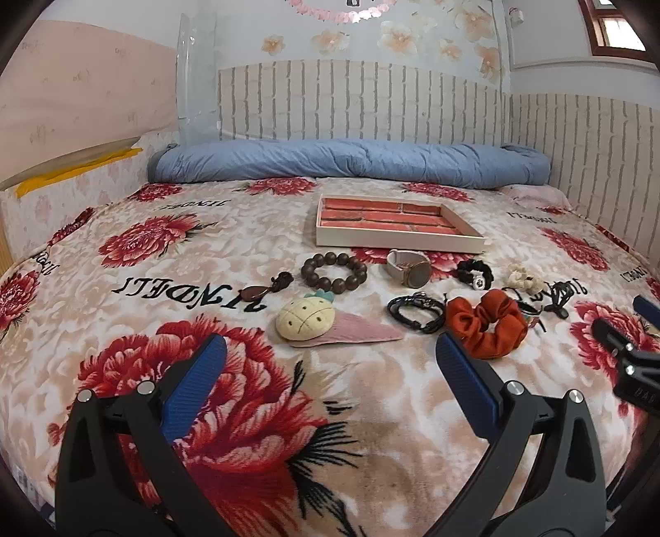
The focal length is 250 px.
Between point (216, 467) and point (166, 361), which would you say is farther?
point (166, 361)

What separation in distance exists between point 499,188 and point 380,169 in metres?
0.606

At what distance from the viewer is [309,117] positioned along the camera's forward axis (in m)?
1.252

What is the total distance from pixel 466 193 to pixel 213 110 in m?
1.402

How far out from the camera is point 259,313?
0.290m

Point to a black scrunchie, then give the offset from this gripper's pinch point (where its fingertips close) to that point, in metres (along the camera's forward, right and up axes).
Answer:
(475, 274), offset (0.235, 0.237, 0.016)

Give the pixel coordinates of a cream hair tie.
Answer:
(525, 279)

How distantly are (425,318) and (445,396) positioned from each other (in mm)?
116

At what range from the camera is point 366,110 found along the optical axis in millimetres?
1235

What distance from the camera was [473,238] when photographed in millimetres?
431

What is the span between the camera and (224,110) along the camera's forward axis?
119.4 cm

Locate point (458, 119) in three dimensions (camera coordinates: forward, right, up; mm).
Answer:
(1234, 781, 871)

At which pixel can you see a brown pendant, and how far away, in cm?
(256,291), 32.6 cm

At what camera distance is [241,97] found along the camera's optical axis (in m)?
1.166

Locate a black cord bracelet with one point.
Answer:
[415,312]

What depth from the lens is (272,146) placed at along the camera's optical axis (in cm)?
99.9

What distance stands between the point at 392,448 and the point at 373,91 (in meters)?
1.513

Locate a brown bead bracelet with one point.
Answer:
[334,272]

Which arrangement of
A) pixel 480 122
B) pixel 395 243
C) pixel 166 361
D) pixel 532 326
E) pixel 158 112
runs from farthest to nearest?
pixel 480 122 > pixel 158 112 > pixel 395 243 > pixel 532 326 > pixel 166 361

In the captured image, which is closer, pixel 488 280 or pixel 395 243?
pixel 488 280

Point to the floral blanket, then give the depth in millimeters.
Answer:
[248,413], 168 millimeters

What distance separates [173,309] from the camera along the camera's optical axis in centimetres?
28.0

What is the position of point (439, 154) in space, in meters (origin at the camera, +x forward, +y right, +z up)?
(1.004, 0.495, 0.491)
